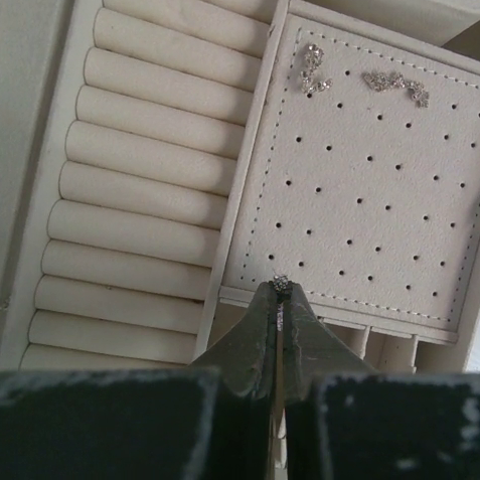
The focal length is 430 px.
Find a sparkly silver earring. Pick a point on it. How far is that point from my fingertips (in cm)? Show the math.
Where the fingertips would meet: at (281, 291), depth ≈ 14.9 cm
Sparkly silver earring: at (311, 87), depth ≈ 15.5 cm
Forward = object depth − fingertip depth = 15.5 − 14.9 = 0.6 cm
Right of the fingertips ≈ 1.1 cm
Down from the fingertips ≈ -7.2 cm
Total distance = √(forward² + right² + down²) = √(0.6² + 1.1² + (-7.2)²) = 7.3 cm
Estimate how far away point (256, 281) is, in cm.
16.0
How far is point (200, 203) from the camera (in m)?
0.160
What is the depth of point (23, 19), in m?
0.133
